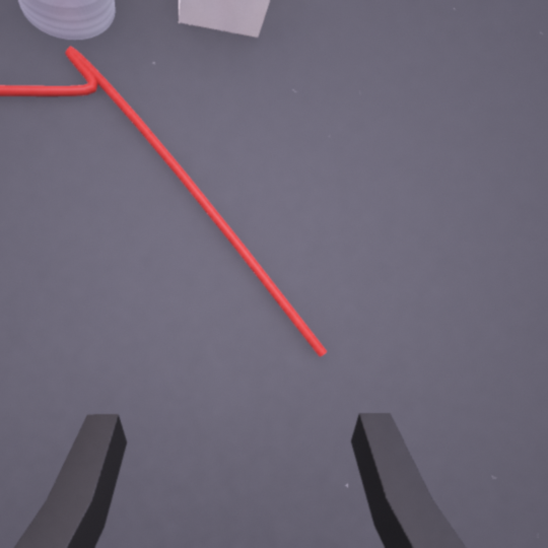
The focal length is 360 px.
With respect to the gripper tips, the lateral displacement of the spot at column 183, row 396 is 0.024 meters left.
The left/right displacement of the spot at column 518, row 219 relative to the tool tip is 0.177 meters right.
The gripper's remaining advance to be level with the spot at column 518, row 219 is 0.140 meters.
In camera coordinates, the spot at column 183, row 396 has a depth of 0.157 meters.
